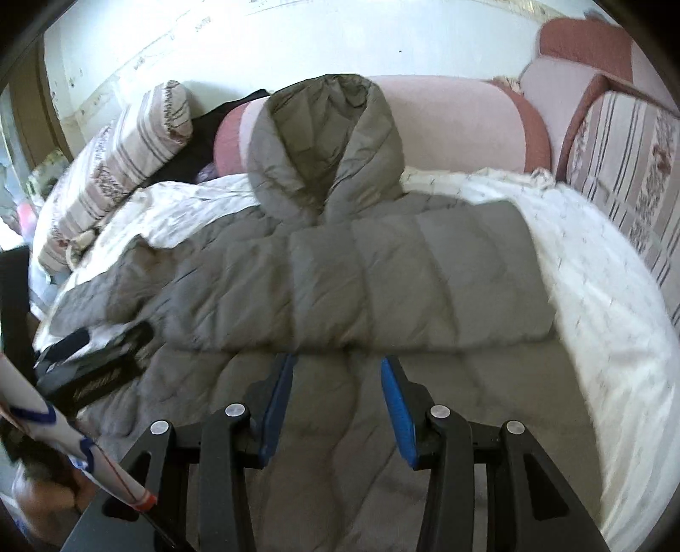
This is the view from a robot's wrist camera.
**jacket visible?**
Yep

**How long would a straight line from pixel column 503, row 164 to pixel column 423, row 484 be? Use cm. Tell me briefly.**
My estimate is 58.2 centimetres.

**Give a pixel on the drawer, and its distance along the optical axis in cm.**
No drawer in view, so I can't say.

